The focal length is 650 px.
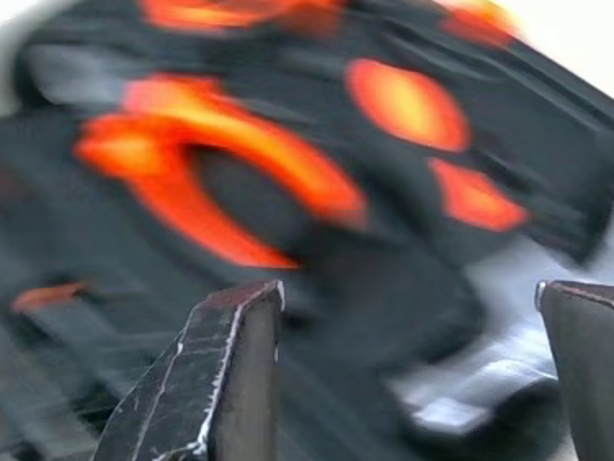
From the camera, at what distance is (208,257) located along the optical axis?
18.9cm

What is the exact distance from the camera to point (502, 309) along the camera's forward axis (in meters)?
0.174

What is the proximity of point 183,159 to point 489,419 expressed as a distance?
0.124m

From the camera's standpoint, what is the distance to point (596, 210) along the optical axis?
0.191 m

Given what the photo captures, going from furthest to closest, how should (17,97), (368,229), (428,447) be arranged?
(17,97) > (368,229) > (428,447)

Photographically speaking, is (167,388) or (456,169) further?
(456,169)

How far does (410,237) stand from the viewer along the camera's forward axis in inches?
7.39

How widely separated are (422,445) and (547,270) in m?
0.062

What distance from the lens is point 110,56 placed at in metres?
0.235

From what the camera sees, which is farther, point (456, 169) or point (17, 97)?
point (17, 97)

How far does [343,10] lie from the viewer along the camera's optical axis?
237mm

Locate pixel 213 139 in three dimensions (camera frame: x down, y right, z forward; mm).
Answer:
(-28, -29, 211)

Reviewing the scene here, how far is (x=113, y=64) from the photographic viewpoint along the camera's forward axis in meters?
0.233

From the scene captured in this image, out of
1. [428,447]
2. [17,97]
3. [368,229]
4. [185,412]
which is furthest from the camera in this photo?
[17,97]

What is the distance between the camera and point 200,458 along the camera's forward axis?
0.061 m

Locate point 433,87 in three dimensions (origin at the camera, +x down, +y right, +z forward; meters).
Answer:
(-0.047, 0.042, 0.214)

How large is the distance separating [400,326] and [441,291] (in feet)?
0.052

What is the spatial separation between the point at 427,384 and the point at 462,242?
1.74 inches

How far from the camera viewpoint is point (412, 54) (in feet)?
0.732

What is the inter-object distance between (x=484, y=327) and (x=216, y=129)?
103 millimetres

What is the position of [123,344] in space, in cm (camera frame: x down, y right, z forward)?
(3.1, -5.0, 18.1)

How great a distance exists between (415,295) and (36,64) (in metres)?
0.159

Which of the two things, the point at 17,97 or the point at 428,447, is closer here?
the point at 428,447
